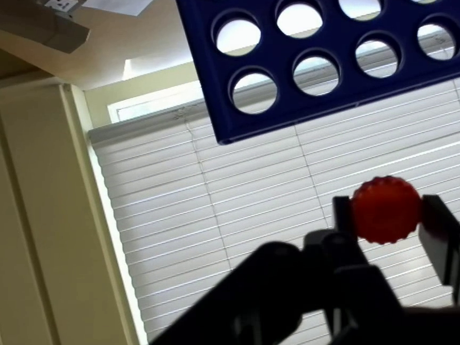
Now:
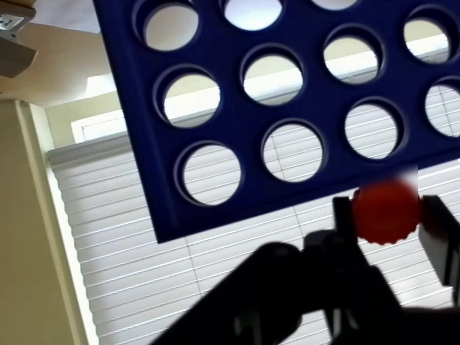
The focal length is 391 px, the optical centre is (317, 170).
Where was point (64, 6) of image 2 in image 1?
out of view
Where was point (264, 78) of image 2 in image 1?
hidden
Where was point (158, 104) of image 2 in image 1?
[214, 40]
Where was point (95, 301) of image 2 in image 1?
[134, 266]
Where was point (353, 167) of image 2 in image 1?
[363, 85]
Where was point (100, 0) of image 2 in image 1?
out of view
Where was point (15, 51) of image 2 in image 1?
[73, 29]
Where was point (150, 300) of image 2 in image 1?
[182, 265]
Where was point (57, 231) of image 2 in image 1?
[99, 202]
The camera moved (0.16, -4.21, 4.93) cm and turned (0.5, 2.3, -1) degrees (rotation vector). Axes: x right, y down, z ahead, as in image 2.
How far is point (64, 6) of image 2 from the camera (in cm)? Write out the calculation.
Same point in image 1: out of view, so can't triangulate
Depth by eye ≈ 38.3 cm
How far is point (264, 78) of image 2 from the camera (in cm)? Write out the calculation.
Same point in image 1: hidden, so can't triangulate
Depth by eye ≈ 71.3 cm
